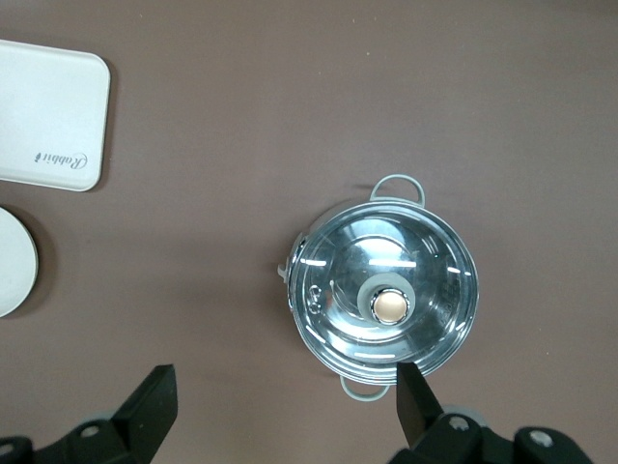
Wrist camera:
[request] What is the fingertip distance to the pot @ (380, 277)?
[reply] 30.0 centimetres
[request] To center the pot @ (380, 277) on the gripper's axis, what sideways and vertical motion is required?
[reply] 9.7 centimetres right, then 2.6 centimetres down
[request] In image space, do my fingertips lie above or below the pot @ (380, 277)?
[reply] below
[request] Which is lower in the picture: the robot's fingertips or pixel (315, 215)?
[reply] the robot's fingertips
